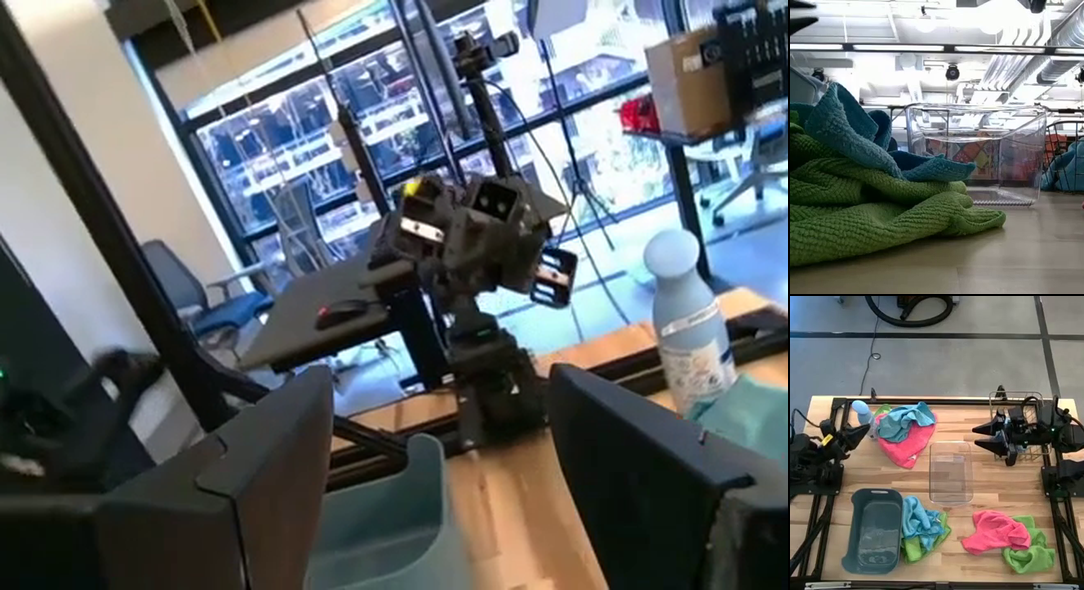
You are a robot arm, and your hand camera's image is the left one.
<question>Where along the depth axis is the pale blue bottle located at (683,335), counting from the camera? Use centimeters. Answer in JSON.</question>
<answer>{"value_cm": 48}</answer>
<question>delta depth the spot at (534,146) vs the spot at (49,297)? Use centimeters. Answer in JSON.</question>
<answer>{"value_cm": 69}</answer>
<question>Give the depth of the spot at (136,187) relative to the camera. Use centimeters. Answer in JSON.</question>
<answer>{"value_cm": 350}</answer>
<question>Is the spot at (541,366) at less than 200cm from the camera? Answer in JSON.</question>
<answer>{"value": true}</answer>
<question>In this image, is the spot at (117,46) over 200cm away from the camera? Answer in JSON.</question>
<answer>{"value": true}</answer>
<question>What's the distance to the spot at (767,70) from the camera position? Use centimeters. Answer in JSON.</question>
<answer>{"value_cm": 194}</answer>
